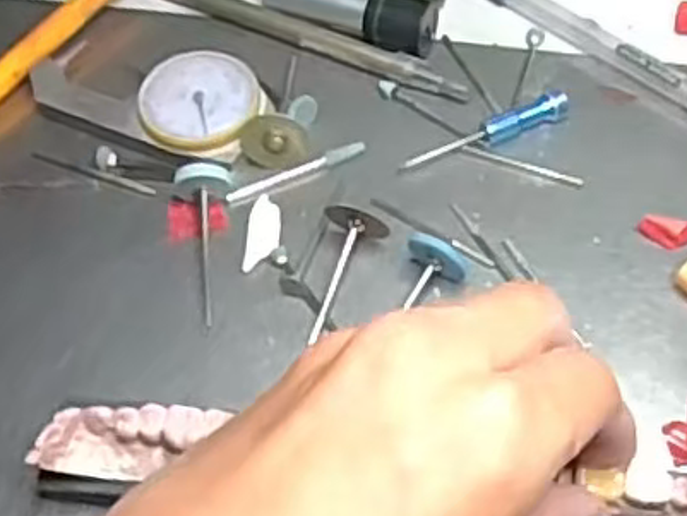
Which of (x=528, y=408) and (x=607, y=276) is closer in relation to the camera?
(x=528, y=408)

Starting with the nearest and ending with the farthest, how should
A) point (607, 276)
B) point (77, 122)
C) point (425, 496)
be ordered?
point (425, 496) → point (607, 276) → point (77, 122)

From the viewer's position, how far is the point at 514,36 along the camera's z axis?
36.0 cm

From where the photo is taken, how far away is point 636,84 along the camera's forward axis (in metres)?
0.344

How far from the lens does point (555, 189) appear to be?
1.066 ft

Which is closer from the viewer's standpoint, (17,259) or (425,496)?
(425,496)

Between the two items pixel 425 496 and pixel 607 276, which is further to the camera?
pixel 607 276

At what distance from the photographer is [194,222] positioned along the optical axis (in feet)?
1.051

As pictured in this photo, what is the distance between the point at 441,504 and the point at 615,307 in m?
0.148

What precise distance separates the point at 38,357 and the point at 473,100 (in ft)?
0.517

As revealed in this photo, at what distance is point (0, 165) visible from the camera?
33.9 centimetres

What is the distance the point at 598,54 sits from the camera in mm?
353

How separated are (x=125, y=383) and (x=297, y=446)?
0.133 m

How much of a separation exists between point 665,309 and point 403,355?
144 mm

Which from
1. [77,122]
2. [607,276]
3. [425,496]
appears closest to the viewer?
[425,496]

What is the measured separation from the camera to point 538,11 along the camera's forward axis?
1.192ft

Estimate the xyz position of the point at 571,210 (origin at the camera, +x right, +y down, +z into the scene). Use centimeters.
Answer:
(7.2, -1.5, 32.1)

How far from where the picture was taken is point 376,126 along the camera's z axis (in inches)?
13.36

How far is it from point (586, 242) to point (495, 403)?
15.2 centimetres

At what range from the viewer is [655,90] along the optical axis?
341mm

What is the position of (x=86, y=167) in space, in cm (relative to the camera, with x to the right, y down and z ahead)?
(-7.9, -2.8, 33.4)

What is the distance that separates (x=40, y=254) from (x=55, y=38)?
83 millimetres

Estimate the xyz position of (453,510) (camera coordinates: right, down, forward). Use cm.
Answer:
(1.8, 4.1, 16.8)
